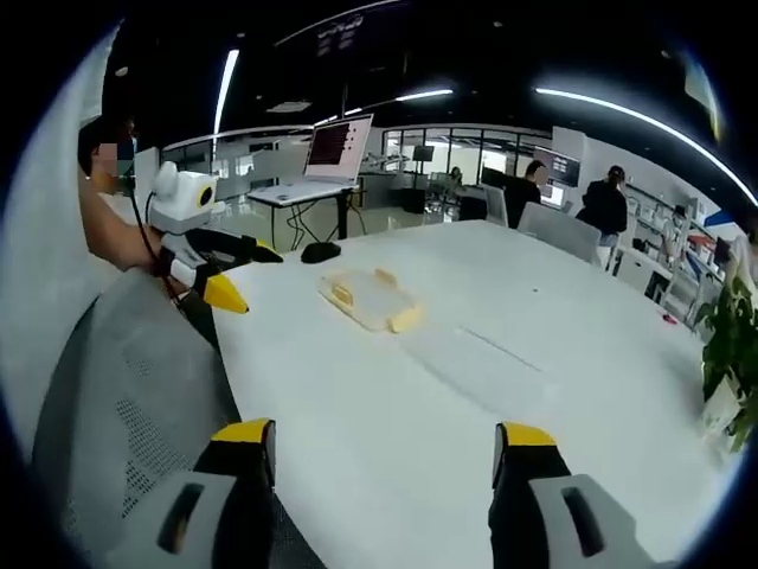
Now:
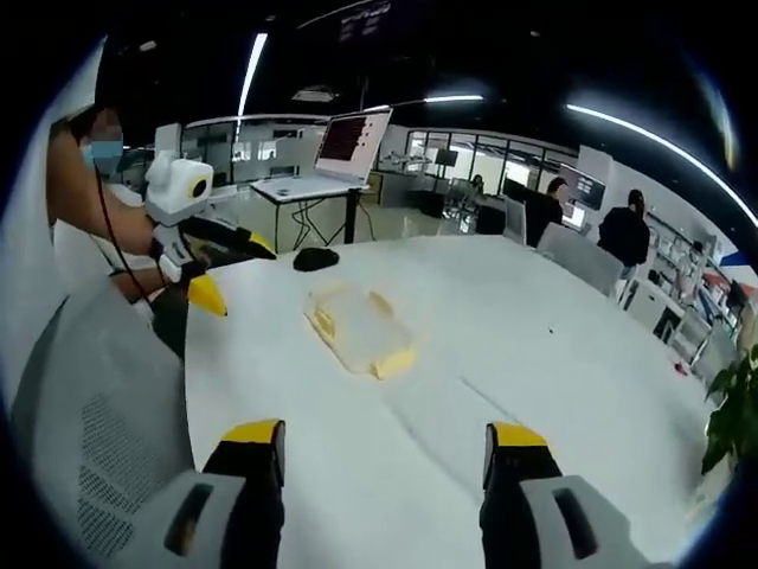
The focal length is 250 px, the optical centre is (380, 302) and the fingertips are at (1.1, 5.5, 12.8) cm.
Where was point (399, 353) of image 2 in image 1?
[408, 312]
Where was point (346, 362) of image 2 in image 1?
[365, 323]
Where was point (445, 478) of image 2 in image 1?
[464, 400]
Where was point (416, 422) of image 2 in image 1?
[430, 360]
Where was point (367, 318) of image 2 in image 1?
[377, 290]
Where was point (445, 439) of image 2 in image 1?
[459, 371]
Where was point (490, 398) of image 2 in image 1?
[492, 342]
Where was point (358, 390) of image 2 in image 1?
[377, 344]
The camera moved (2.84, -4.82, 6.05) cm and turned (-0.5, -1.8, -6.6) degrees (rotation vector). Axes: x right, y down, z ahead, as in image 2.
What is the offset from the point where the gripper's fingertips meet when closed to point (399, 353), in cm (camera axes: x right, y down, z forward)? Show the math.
Match in image 1: (408, 312)
Lens distortion: small
Corrected for the turn = (408, 312) rotated by (0.5, 1.8, 6.6) degrees = (415, 313)
Disparity in y = 313 − 353 = -40 px
Pixels from centre = 313 − 302 = 11 px
Depth = (focal length × move down − pixels from centre × move ahead) ÷ disparity = (250 × (-4.82) − 11 × 6.05) ÷ (-40) = (-1205 − 66.55) ÷ (-40) = -1271.55 ÷ (-40) = 31.8 cm
Right of the camera = (x − centre x) × depth ÷ focal length = (399 − 380) × 31.8 ÷ 250 = 2.4 cm
Down from the camera = (y − centre y) × depth ÷ focal length = (353 − 302) × 31.8 ÷ 250 = 6.5 cm
Offset = (right, down, depth) − fingertips = (2.4, 6.5, 31.8) − (1.1, 5.5, 12.8) = (1.3, 1.0, 19.0) cm
Would closing now pinch that exact spot? no
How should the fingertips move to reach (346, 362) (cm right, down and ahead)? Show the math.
Match in image 1: (365, 323)
Lens distortion: small
Corrected for the turn = (365, 323) rotated by (0.5, 1.8, 6.6) degrees = (371, 319)
Disparity in y = 319 − 362 = -43 px
Pixels from centre = 319 − 302 = 17 px
Depth = (focal length × move down − pixels from centre × move ahead) ÷ disparity = (250 × (-4.82) − 17 × 6.05) ÷ (-43) = (-1205 − 102.85) ÷ (-43) = -1307.85 ÷ (-43) = 30.4 cm
Right of the camera ≈ -4.2 cm
Down from the camera ≈ 7.4 cm
Offset = (right, down, depth) − fingertips = (-4.2, 7.4, 30.4) − (1.1, 5.5, 12.8) = (-5.3, 1.9, 17.6) cm
Would closing now pinch that exact spot? no
